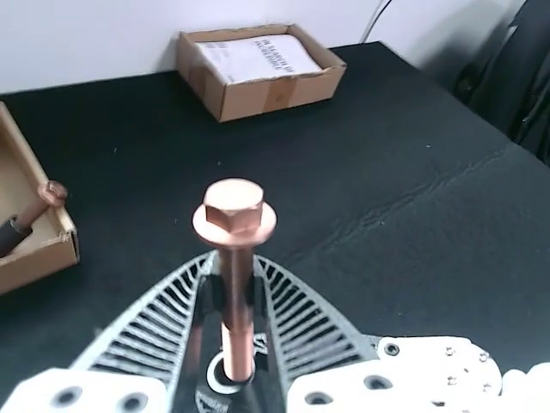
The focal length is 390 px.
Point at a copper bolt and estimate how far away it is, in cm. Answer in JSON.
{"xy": [52, 193], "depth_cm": 26.5}
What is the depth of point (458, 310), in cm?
35.3
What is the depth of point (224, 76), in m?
0.443
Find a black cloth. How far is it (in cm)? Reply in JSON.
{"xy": [411, 210], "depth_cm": 42.8}
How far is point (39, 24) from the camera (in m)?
0.363
